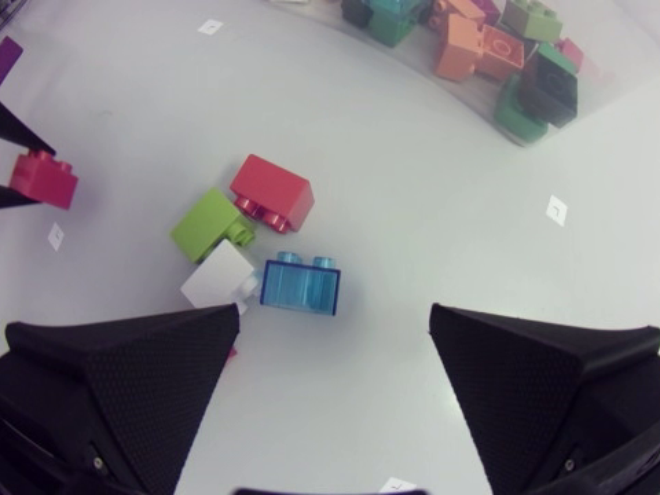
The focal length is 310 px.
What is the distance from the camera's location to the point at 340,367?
0.495ft

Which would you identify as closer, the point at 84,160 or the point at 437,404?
the point at 437,404

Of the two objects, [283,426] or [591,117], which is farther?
[591,117]

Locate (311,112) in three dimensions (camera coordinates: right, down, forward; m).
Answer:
(-0.011, -0.079, 0.171)

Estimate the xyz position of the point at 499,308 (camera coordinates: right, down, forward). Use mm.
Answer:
(93, 35, 152)

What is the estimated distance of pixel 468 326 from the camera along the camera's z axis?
81 mm

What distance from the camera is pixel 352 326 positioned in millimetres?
154

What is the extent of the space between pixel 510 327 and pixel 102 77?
313mm

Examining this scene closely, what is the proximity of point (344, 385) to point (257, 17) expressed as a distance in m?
0.26

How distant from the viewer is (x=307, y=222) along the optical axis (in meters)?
0.16

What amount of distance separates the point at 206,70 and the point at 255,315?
0.17m

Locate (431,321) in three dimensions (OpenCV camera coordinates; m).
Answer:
(0.037, 0.027, 0.109)

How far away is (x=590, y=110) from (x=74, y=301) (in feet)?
1.05

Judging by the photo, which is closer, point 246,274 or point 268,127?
point 246,274

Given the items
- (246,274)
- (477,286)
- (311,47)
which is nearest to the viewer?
(246,274)

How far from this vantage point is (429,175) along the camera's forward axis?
16.4 centimetres

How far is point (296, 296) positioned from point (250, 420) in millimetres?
82

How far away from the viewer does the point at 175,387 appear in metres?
0.06

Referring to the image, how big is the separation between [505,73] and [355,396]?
185 millimetres

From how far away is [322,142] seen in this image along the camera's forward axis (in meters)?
0.17

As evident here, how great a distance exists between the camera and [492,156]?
16.5 centimetres

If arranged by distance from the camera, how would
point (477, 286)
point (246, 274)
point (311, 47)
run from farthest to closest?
point (311, 47)
point (477, 286)
point (246, 274)

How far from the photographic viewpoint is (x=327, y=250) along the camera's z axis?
0.523 ft
